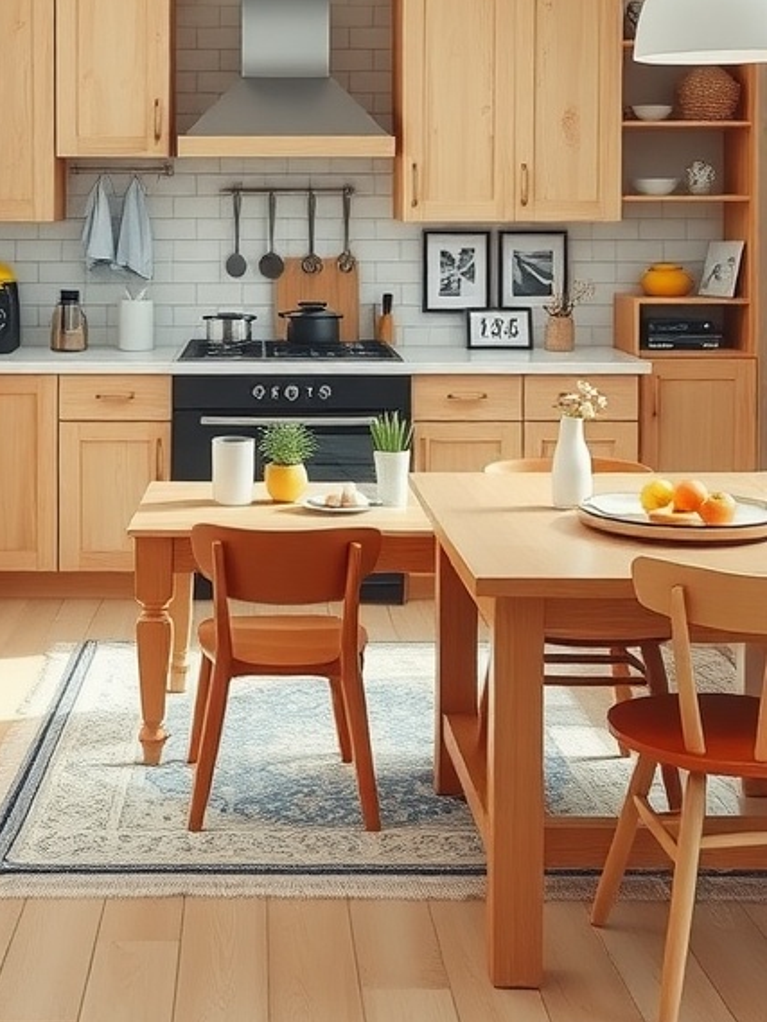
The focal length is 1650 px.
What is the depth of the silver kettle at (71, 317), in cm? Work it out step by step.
Opposite edges: (68, 288), (68, 354)
Real size: about 24.9 cm
Apparent size = 354 - 288 = 66 px
Distance = focal length * real size / apparent size = 1650 * 24.9 / 66 = 622.5 cm
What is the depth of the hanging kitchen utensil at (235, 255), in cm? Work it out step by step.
Opposite edges: (236, 188), (235, 280)
Real size: about 36.5 cm
Apparent size = sqrt((236 - 235)^2 + (280 - 188)^2) = 92 px
Distance = focal length * real size / apparent size = 1650 * 36.5 / 92 = 654.6 cm
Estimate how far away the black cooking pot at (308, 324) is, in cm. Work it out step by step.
Opposite edges: (283, 317), (341, 317)
Real size: about 22.2 cm
Apparent size = 341 - 283 = 58 px
Distance = focal length * real size / apparent size = 1650 * 22.2 / 58 = 631.6 cm
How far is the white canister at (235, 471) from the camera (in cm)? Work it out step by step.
Opposite edges: (232, 437), (232, 506)
Real size: about 17.8 cm
Apparent size = 506 - 437 = 69 px
Distance = focal length * real size / apparent size = 1650 * 17.8 / 69 = 425.7 cm
